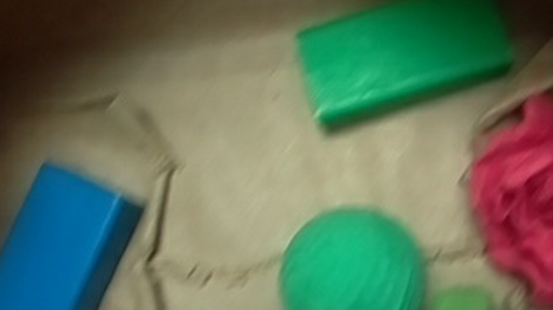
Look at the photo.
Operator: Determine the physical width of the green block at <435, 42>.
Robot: 3.1 cm.
